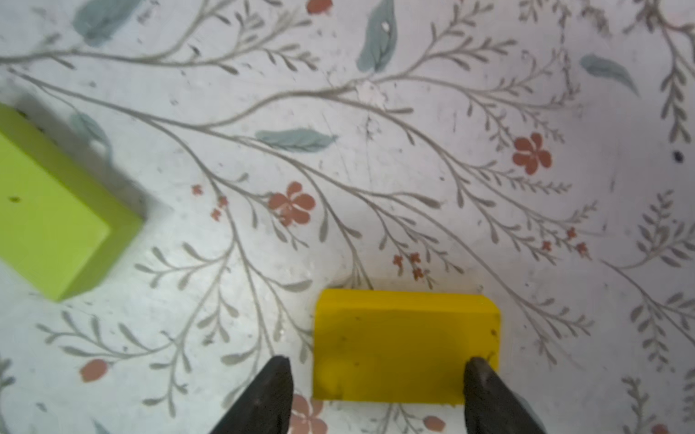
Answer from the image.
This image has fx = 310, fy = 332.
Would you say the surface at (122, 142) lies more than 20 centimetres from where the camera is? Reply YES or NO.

NO

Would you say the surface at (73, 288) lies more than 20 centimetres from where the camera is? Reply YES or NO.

NO

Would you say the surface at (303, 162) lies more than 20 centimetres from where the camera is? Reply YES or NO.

NO

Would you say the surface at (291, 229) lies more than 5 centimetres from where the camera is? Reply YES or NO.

YES

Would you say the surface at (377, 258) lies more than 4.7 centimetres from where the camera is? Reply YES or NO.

YES

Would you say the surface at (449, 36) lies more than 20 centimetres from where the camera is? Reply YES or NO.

NO

